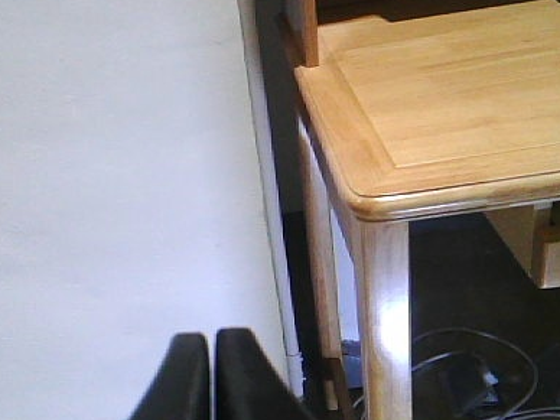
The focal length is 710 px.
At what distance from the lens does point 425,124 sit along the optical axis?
0.641 meters

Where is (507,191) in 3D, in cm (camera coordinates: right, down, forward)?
(16.6, -1.4, 55.2)

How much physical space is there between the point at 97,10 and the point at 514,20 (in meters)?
0.467

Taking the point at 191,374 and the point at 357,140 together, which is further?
the point at 357,140

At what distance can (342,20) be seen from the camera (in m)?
0.929

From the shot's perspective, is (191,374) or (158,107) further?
(158,107)

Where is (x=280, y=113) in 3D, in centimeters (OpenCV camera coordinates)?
(0.1, -14.2, 105.0)

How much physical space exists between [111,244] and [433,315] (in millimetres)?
880

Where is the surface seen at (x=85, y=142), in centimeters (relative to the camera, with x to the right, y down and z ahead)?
(-22.6, -7.9, 81.5)

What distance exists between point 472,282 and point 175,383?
63.32 inches

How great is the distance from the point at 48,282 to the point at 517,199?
0.600m

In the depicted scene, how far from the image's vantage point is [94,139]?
2.672 ft

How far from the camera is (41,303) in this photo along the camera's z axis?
0.924m

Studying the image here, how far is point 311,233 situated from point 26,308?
45.7 cm

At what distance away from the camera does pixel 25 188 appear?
836mm

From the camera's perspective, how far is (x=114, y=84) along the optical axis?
0.784 meters

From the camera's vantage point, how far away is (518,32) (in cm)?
80.9

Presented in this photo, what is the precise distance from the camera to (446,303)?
1.588 metres

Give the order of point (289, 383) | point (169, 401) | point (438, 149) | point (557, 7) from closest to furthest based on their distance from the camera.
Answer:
1. point (169, 401)
2. point (438, 149)
3. point (557, 7)
4. point (289, 383)

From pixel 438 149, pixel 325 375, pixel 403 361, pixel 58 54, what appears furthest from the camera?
pixel 325 375

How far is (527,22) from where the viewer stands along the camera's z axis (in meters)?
0.834

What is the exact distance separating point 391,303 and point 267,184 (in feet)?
0.989
